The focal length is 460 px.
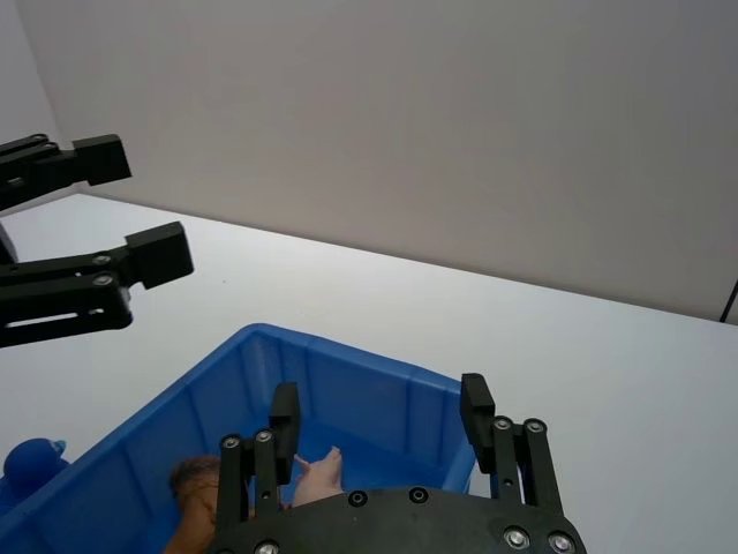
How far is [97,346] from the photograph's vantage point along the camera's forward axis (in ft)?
1.398

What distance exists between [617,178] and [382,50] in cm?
26.9

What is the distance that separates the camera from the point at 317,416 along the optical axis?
33.1 centimetres

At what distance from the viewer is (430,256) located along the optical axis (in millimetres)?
562

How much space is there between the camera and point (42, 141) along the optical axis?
0.625 ft

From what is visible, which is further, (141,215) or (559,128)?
(141,215)

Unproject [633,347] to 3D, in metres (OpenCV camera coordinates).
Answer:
(0.241, 0.064, 0.407)

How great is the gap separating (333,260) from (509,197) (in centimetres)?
21.9

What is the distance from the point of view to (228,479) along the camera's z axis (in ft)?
0.416

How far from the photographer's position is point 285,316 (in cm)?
46.3

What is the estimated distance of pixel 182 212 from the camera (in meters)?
0.711

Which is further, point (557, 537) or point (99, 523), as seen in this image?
point (99, 523)

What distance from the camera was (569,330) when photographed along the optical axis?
0.432m

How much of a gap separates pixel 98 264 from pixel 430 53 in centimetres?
41.2

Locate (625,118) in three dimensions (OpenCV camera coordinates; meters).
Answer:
(0.232, -0.143, 0.405)

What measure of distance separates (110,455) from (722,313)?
527mm

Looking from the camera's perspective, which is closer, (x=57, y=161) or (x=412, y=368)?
(x=57, y=161)

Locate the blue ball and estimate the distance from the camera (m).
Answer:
(29, 459), 0.272 m
